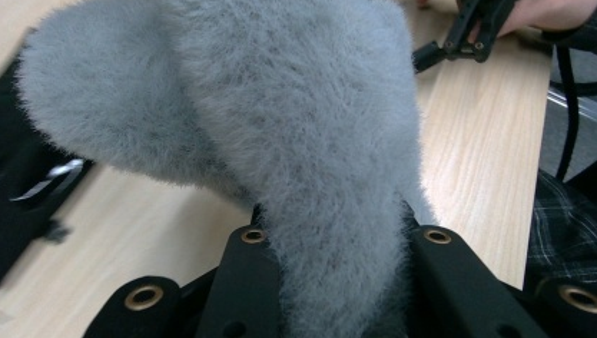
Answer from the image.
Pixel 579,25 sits 11 inches from the camera.
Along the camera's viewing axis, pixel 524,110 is 12 inches out.
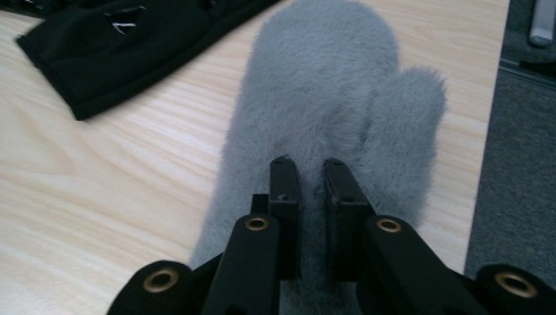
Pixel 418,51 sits 8 inches from the camera.
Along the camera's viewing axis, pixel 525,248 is 30 inches out.
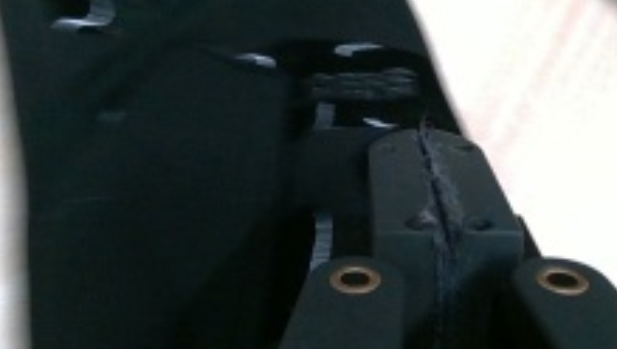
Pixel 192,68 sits 5 inches from the camera.
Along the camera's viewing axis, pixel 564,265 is 3 inches out.
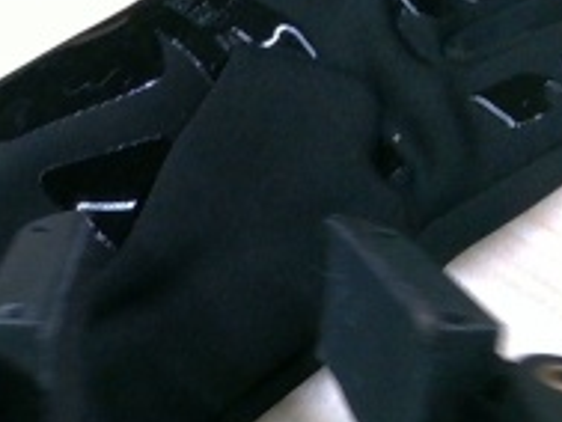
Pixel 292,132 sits 5 inches from the camera.
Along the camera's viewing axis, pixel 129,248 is 4 inches out.
